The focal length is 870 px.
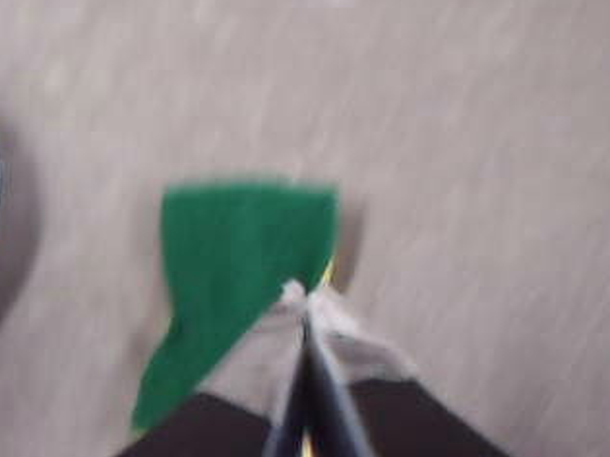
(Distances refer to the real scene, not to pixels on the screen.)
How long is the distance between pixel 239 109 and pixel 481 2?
0.147 m

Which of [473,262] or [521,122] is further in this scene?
[521,122]

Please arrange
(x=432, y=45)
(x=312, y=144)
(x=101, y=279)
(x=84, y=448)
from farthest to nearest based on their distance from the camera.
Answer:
(x=432, y=45), (x=312, y=144), (x=101, y=279), (x=84, y=448)

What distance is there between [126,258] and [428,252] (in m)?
0.121

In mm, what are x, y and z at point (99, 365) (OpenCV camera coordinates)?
(-75, 49, 324)

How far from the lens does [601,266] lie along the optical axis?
1.146 ft

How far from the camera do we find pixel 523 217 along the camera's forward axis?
1.194 feet

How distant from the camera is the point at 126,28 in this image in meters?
0.437

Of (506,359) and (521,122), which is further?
(521,122)

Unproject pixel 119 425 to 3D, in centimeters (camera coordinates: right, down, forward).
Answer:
(-6.4, 6.7, 31.0)

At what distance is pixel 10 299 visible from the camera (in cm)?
34.0

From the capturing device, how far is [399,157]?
1.262ft

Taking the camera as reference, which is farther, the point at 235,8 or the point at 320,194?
the point at 235,8

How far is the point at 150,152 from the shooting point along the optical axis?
0.386 meters

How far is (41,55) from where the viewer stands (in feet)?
1.392

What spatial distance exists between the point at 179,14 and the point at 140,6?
0.022 m

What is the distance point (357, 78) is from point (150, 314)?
6.12 inches

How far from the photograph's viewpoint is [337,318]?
120 millimetres

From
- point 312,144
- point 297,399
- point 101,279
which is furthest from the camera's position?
point 312,144

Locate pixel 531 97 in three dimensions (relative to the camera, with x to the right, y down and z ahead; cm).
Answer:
(10.7, -6.2, 40.7)

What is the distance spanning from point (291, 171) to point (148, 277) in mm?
79

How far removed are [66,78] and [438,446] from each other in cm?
36.3

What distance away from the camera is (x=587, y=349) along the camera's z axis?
1.074ft
